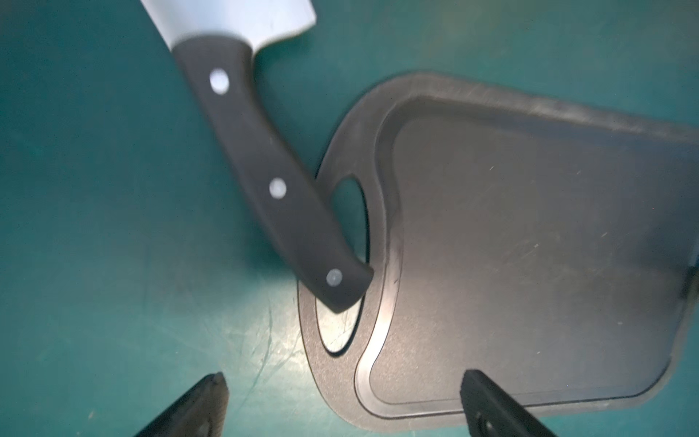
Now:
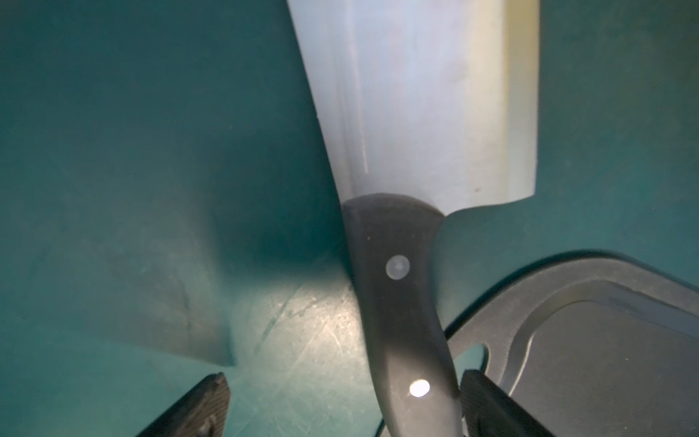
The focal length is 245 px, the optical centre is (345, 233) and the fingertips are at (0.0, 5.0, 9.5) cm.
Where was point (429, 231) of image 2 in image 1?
[235, 50]
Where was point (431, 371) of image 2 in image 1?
[285, 169]
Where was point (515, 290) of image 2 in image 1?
[353, 115]
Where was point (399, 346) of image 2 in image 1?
[243, 149]
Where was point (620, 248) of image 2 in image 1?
[425, 65]
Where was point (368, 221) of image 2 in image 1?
[187, 50]
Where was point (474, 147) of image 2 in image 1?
out of view
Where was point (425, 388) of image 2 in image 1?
[282, 187]
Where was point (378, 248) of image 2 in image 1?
[200, 69]
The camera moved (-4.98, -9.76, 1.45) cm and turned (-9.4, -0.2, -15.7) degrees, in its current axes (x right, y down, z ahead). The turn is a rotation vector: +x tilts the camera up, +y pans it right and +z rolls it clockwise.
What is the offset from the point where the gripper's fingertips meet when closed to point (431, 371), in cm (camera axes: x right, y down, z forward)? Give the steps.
Same point in image 1: (285, 169)
Lens distortion: small
With the camera's turn undone = (285, 169) rotated by (9.4, 0.2, 15.7) degrees = (309, 109)
Shift in y = 109 − 371 = -262 px
Pixels from centre = 109 − 233 = -124 px
Depth = (focal length × move down − pixels from centre × move ahead) ÷ shift = (245 × (-9.76) − (-124) × 1.45) ÷ (-262) = (-2391.2 − (-179.8)) ÷ (-262) = -2211.4 ÷ (-262) = 8.4 cm
Right of the camera ≈ 3.0 cm
Down from the camera ≈ 4.4 cm
Offset = (right, down, depth) − fingertips = (3.0, 4.4, 8.4) − (0.0, 5.0, 9.5) = (3.0, -0.6, -1.1) cm
Would closing now pinch that exact spot? maybe
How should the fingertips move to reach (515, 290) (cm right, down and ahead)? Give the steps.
Same point in image 1: (353, 115)
Lens distortion: small
With the camera's turn undone = (353, 115) rotated by (9.4, 0.2, 15.7) degrees = (395, 69)
Shift in y = 69 − 290 = -221 px
Pixels from centre = 69 − 233 = -164 px
Depth = (focal length × move down − pixels from centre × move ahead) ÷ shift = (245 × (-9.76) − (-164) × 1.45) ÷ (-221) = (-2391.2 − (-237.8)) ÷ (-221) = -2153.4 ÷ (-221) = 9.7 cm
Right of the camera ≈ 6.8 cm
Down from the camera ≈ 2.1 cm
Offset = (right, down, depth) − fingertips = (6.8, 2.1, 9.7) − (0.0, 5.0, 9.5) = (6.8, -2.9, 0.2) cm
Would closing now pinch that exact spot? no
